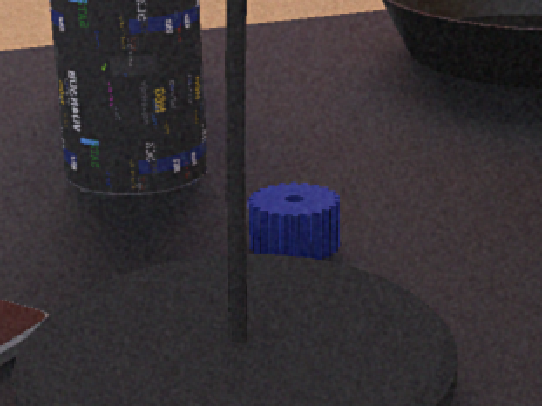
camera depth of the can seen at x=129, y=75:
0.64 meters
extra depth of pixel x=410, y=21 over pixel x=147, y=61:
0.22 meters
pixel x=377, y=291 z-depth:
0.52 meters
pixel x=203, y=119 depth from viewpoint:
0.68 meters
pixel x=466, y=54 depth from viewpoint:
0.84 meters
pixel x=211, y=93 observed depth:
0.84 meters
